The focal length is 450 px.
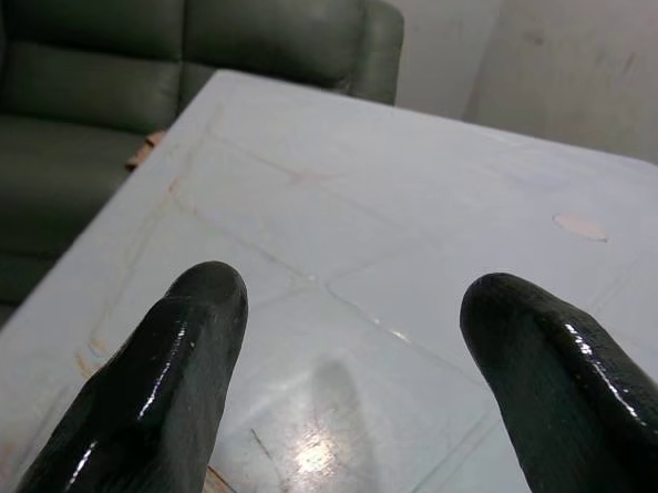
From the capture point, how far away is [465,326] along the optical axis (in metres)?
0.10

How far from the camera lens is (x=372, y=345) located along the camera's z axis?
21.8cm

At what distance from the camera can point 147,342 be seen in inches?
2.65

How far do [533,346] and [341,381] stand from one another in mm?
128

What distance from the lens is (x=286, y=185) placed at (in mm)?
363

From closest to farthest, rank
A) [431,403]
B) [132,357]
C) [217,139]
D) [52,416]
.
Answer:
[132,357] → [52,416] → [431,403] → [217,139]

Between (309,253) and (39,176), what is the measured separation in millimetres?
796

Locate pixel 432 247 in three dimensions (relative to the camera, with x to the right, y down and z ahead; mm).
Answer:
(74, 1, 324)

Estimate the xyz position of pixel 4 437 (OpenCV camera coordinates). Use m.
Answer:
(-0.104, 0.061, 0.142)

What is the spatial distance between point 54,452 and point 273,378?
135mm

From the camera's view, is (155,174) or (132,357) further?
(155,174)

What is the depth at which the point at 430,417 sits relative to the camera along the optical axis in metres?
0.19

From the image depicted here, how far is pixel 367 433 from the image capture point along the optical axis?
17.3 cm

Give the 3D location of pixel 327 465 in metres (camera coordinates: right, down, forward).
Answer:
(-0.001, 0.078, 0.158)

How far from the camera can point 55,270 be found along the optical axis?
0.707ft

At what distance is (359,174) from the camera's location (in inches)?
16.70

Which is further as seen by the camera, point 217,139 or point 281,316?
point 217,139

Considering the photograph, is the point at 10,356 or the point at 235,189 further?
the point at 235,189

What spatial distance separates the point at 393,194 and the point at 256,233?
0.16 meters

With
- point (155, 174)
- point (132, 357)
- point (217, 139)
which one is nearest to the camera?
point (132, 357)

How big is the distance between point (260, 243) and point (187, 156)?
143mm

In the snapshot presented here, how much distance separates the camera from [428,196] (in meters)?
0.41

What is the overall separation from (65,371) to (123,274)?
66 millimetres
